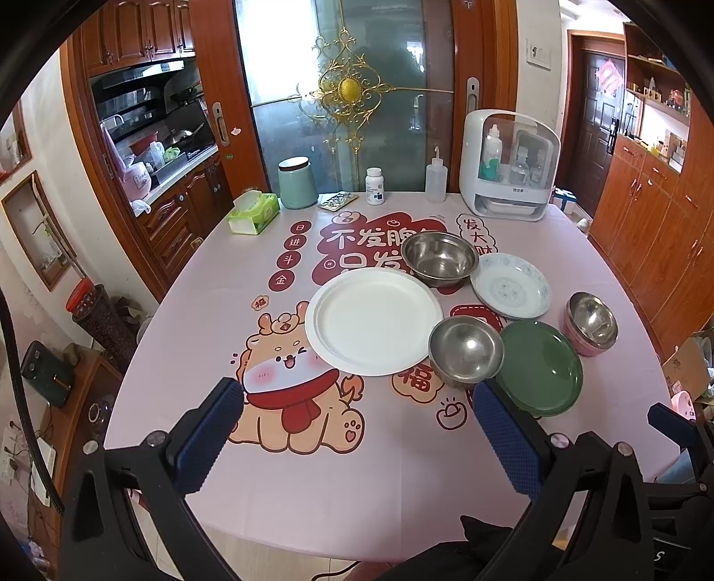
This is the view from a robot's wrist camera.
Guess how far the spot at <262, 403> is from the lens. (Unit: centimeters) 37.4 cm
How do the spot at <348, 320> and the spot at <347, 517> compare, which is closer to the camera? the spot at <347, 517>
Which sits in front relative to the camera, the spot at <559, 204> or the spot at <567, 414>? the spot at <567, 414>
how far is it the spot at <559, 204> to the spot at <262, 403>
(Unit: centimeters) 301.2 cm
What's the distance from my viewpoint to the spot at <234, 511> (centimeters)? 26.1 cm
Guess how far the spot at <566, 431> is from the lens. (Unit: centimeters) 28.7 cm
